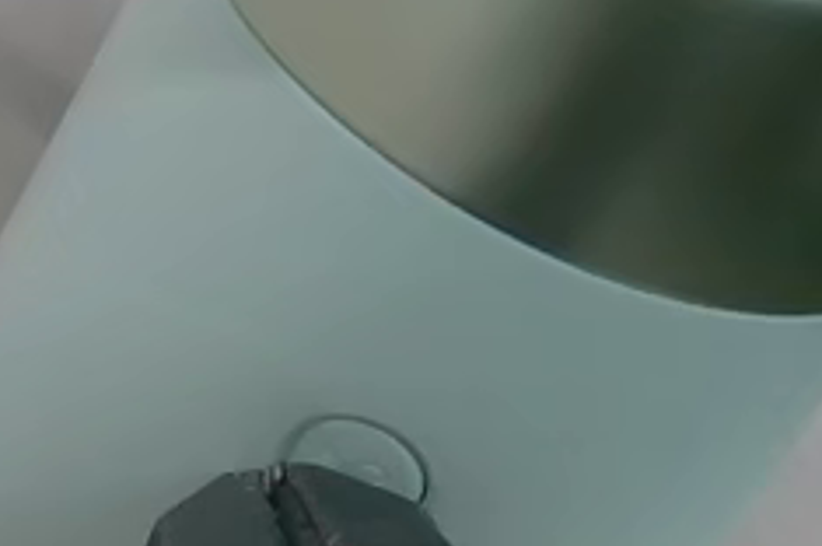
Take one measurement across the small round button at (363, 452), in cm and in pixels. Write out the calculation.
Real span: about 1.0 cm
Edges: (291, 432), (429, 471)
Span in the image = sqrt((429 - 291)^2 + (471 - 432)^2) = 143 px
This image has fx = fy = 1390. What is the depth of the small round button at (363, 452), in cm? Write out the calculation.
Depth = focal length * real span / span in the image = 1390 * 1.0 / 143 = 9.7 cm
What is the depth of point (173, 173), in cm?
10.3
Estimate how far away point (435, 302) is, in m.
0.095
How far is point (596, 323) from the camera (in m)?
0.094
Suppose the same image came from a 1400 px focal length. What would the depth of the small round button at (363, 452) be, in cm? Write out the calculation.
Depth = focal length * real span / span in the image = 1400 * 1.0 / 143 = 9.8 cm
